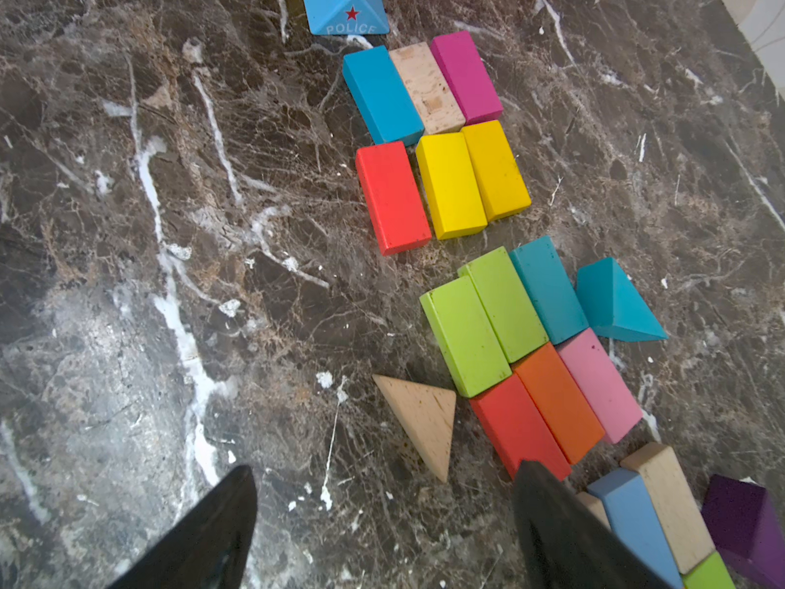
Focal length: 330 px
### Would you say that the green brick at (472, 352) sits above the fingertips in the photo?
yes

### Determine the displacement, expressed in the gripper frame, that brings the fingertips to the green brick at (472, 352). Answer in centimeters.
right: 4.7, down: 2.5, forward: 9.2

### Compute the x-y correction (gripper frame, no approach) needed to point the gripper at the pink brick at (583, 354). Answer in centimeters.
right: 11.9, down: 3.4

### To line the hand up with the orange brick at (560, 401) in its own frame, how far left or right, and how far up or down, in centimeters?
right: 10.0, down: 5.2

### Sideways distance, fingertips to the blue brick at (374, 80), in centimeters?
left: 1.0

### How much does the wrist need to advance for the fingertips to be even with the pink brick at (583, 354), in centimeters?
10.4

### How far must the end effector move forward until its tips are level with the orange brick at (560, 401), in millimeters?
85

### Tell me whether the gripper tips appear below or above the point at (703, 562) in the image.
above

